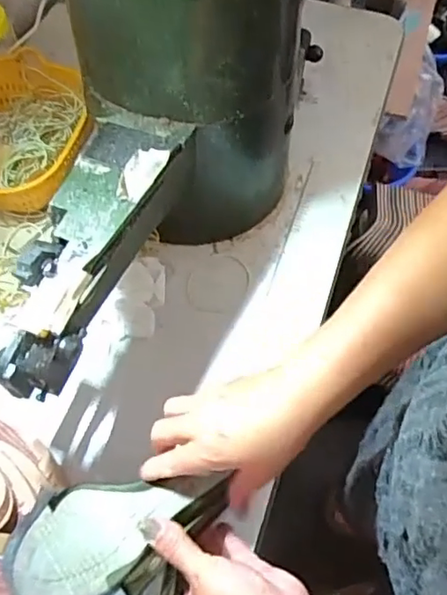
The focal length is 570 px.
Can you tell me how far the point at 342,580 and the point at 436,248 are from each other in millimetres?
955

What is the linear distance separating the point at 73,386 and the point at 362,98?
529 mm

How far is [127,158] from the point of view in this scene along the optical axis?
1.565 feet

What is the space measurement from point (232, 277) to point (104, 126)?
0.738ft

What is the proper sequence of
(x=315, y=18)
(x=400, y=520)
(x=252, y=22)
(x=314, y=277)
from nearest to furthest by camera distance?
(x=400, y=520), (x=252, y=22), (x=314, y=277), (x=315, y=18)

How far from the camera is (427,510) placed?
0.299 meters

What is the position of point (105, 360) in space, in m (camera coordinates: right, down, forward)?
(-0.120, 0.063, 0.587)

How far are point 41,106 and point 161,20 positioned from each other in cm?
31.7

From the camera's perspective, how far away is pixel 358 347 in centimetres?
39.5

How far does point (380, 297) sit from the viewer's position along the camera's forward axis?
0.388 meters

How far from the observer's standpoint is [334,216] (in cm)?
68.1

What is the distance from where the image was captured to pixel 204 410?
0.460 m

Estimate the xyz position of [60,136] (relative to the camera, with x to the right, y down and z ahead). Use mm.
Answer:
(-190, -187, 656)

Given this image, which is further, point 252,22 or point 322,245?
point 322,245

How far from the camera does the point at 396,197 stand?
51.37 inches

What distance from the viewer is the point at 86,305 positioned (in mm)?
442

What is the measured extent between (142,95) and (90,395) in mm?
292

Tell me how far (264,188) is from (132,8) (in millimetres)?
278

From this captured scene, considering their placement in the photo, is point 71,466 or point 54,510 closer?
point 54,510

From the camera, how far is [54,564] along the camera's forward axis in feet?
1.479

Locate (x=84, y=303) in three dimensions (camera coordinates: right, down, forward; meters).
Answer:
(-0.107, 0.004, 0.439)

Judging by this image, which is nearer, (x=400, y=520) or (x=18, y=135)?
(x=400, y=520)

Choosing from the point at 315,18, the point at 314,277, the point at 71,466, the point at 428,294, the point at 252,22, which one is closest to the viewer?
the point at 428,294
